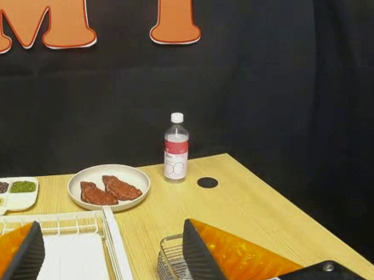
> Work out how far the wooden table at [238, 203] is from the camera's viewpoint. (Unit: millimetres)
The camera is 605mm from the wooden table at [238, 203].
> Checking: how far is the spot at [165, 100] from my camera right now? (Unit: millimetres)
I'd estimate 812mm.
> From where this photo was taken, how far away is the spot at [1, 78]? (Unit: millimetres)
Approximately 620mm.
